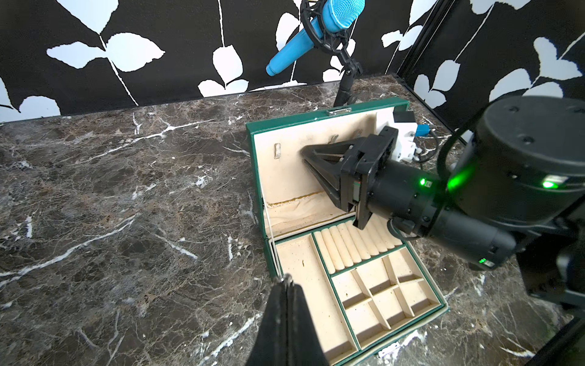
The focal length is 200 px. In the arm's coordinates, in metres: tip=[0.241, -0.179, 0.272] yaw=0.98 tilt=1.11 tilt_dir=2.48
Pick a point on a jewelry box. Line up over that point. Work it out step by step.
Jewelry box: pixel (253, 132)
Where the gripper would land: (262, 324)
Offset right in the picture ≈ -0.030 m
Offset up in the picture ≈ 0.158 m
Picture right, in the arm's axes = (cos(yaw), sin(yaw)) = (cos(0.98), sin(0.98)) = (0.557, 0.830)
Picture up, in the arm's axes = (-sin(yaw), cos(yaw)) = (-0.830, 0.557)
Move = offset right * picture right + offset up * picture up = -0.030 * (0.557, 0.830) + 0.158 * (-0.830, 0.557) = (-0.148, 0.063) m
Target = tip + move = (0.241, -0.179) + (-0.148, 0.063) = (0.093, -0.116) m
Distance to move = sqrt((-0.148)^2 + 0.063^2) = 0.161 m
Lined up before the move (within 0.02 m)? 0.161 >= 0.02, so no
